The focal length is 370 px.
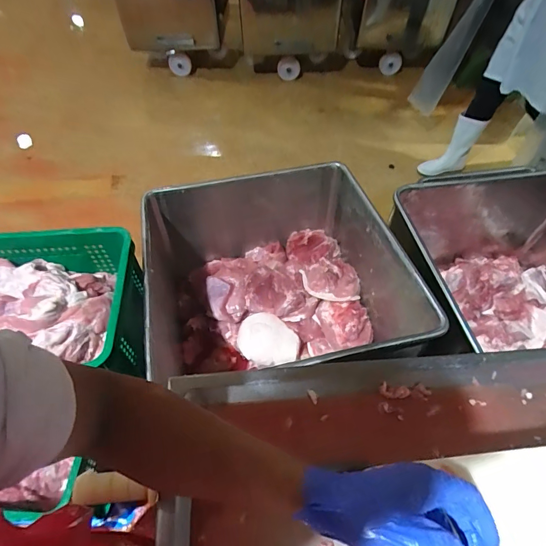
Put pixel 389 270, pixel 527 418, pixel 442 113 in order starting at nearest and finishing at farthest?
1. pixel 527 418
2. pixel 389 270
3. pixel 442 113

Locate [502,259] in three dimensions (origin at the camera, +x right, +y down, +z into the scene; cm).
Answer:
(88.4, -5.0, 144.4)

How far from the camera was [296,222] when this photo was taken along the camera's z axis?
55.27 inches

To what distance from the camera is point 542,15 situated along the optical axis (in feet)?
4.848

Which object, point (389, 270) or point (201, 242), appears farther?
point (201, 242)

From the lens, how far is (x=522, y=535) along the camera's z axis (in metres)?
0.353

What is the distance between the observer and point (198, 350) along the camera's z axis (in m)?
1.225

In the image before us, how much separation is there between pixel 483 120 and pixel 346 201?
121.2 cm

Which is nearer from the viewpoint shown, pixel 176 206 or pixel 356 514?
pixel 356 514

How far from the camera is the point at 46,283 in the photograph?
2.869 feet

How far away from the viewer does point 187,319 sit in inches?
51.78

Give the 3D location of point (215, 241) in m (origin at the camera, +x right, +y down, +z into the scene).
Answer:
(-0.203, -0.112, 1.314)

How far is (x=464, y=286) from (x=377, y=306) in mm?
413

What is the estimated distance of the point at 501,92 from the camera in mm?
1749

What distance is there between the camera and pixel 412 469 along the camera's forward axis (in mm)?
312

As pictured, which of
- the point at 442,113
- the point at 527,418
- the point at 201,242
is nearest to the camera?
the point at 527,418

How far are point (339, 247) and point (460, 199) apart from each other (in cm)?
42.0

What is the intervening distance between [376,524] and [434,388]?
1.263 feet

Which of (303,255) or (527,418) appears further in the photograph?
(303,255)

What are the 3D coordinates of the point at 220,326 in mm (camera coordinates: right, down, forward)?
(-174, 178, 1244)

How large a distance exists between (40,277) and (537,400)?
1.026 m

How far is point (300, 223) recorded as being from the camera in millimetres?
1427

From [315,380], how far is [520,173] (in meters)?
1.011
